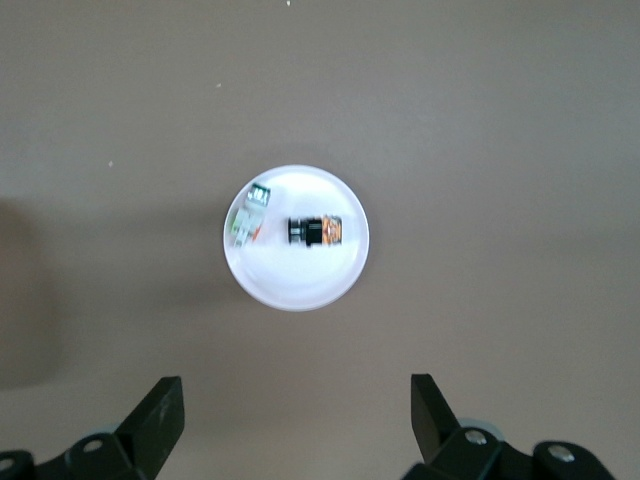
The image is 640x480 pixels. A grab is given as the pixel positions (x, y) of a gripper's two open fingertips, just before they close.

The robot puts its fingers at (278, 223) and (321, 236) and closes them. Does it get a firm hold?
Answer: No

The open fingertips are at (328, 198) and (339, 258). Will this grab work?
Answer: Yes

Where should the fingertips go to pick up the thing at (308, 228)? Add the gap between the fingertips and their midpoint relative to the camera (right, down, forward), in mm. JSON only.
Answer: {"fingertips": [[314, 209], [315, 251]], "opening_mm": 54, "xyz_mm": [-9, -14, 501]}

